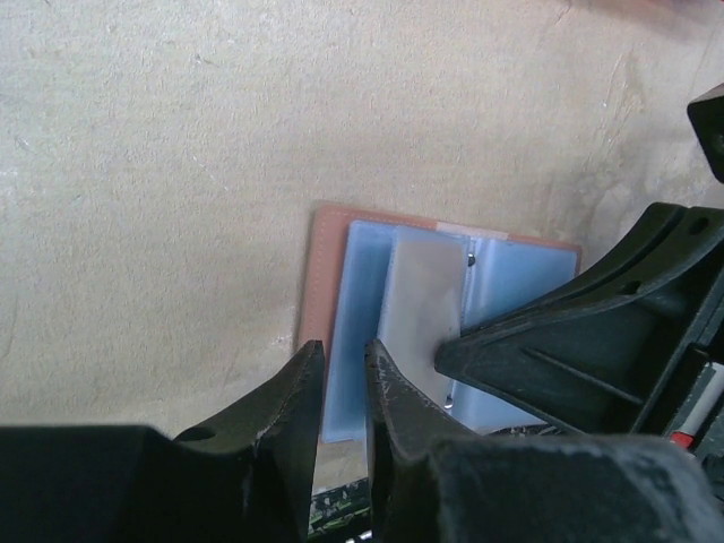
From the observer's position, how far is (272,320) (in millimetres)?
178

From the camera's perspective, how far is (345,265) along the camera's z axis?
18.5 cm

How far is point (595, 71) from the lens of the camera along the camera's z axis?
0.769ft

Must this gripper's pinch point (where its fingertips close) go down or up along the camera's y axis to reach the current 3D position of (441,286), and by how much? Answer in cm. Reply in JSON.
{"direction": "up", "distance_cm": 2.0}

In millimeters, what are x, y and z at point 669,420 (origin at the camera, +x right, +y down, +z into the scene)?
(109, 52, 157)

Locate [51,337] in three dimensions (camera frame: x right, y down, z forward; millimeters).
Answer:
(-106, 21, 146)

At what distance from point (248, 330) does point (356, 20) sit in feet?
0.428

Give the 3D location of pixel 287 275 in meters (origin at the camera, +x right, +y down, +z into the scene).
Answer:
(-0.032, 0.000, 0.178)

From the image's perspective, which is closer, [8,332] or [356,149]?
[8,332]

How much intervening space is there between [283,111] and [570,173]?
15.9 centimetres

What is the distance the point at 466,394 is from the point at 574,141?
14.6 cm

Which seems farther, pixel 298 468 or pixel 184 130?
pixel 184 130

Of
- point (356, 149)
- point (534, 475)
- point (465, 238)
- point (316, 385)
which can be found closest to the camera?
point (534, 475)

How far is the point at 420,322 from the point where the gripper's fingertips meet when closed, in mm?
54

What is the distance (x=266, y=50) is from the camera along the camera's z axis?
0.528ft

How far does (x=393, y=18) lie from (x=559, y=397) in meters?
0.172

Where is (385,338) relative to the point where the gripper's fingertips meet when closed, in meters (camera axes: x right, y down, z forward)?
(0.016, 0.002, 0.037)

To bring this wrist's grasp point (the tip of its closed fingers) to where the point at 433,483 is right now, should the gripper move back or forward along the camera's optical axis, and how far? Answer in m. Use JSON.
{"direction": "back", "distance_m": 0.113}

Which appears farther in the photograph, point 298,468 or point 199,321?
point 199,321

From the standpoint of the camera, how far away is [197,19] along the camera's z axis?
0.149m

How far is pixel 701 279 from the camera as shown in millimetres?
159

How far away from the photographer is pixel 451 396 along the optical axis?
0.703 ft

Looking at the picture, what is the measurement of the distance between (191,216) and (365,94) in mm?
85

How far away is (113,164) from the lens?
0.145 metres

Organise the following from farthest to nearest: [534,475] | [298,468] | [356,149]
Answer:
[356,149] > [298,468] > [534,475]

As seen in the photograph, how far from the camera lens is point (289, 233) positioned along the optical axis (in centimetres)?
17.5

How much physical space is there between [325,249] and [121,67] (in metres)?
0.094
